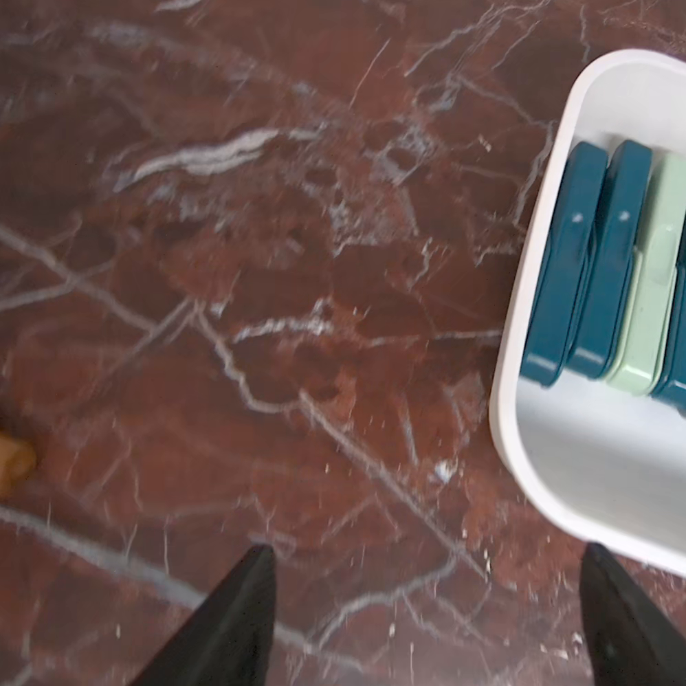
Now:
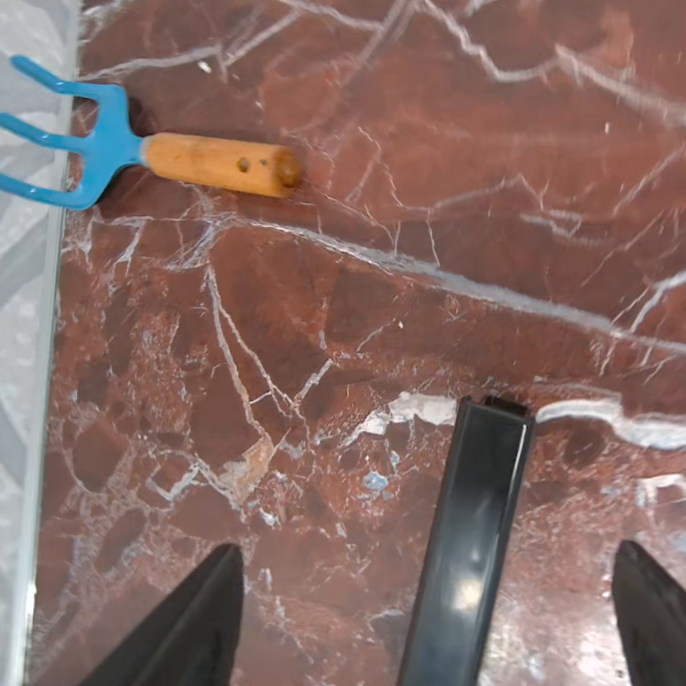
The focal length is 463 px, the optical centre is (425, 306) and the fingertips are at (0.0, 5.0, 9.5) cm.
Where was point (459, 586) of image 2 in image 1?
out of view
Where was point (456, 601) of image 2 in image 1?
out of view
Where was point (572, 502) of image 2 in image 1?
out of view
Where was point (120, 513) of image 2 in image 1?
out of view
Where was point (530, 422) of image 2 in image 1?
out of view
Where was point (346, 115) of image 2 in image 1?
[101, 405]
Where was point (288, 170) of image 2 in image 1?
[20, 470]
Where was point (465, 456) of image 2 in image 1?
out of view
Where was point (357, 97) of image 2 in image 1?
[117, 390]
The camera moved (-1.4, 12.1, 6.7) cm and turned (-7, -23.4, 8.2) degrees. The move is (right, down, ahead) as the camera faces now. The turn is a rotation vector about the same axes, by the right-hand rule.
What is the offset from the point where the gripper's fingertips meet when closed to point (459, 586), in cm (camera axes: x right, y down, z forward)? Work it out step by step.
Same point in image 1: out of view, so can't triangulate
Estimated depth: about 15.4 cm
Right of the camera: about 1.1 cm
Down from the camera: about 8.7 cm
Offset = (right, down, depth) - fingertips = (1.1, 8.7, 15.4) - (0.0, 5.0, 9.5) = (1.1, 3.7, 5.9) cm
Between the fingers? no
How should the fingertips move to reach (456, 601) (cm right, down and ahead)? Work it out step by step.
Same point in image 1: out of view, so can't triangulate
Estimated depth: about 15.4 cm
Right of the camera: about 1.0 cm
Down from the camera: about 9.2 cm
Offset = (right, down, depth) - fingertips = (1.0, 9.2, 15.4) - (0.0, 5.0, 9.5) = (1.0, 4.2, 5.9) cm
Between the fingers? no
